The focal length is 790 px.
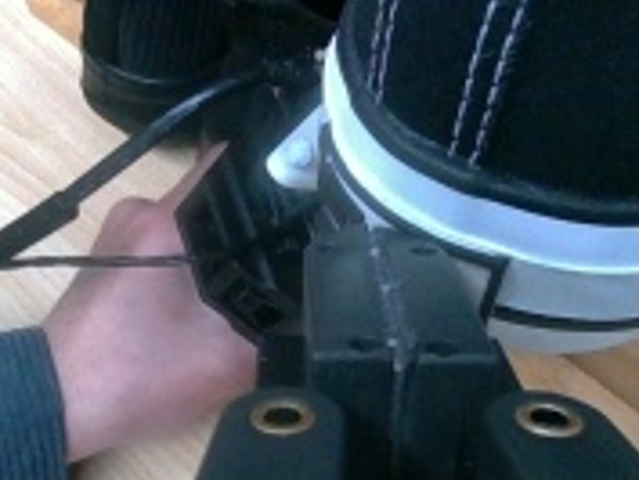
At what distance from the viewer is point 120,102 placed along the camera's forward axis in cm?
36.6

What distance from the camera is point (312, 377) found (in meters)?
0.081

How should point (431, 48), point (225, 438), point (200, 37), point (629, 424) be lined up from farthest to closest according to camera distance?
point (200, 37)
point (629, 424)
point (431, 48)
point (225, 438)

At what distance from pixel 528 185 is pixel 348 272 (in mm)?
41

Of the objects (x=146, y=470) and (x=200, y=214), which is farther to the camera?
(x=146, y=470)

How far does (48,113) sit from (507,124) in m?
0.346

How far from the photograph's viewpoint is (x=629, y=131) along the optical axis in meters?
0.115

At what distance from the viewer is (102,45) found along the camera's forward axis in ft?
1.154

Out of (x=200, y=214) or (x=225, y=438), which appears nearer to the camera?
(x=225, y=438)

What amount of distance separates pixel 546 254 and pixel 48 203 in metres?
0.174

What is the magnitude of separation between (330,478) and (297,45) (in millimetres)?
220

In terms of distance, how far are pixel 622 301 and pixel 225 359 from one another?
16.7cm

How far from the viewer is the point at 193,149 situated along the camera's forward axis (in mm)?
399

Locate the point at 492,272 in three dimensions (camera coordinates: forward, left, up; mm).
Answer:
(126, -28, -5)

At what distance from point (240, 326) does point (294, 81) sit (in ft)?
0.264

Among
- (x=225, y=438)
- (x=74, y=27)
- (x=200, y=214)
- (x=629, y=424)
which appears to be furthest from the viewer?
(x=74, y=27)

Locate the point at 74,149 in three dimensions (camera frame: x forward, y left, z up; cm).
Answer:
(40.4, 12.7, 4.7)

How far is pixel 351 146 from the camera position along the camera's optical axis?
0.449 ft

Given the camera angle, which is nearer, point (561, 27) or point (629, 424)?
point (561, 27)

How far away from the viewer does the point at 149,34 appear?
0.343m

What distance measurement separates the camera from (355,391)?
3.19 inches

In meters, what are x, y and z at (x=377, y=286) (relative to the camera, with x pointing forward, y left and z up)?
(0.096, -0.007, -0.006)

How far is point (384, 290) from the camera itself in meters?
0.095
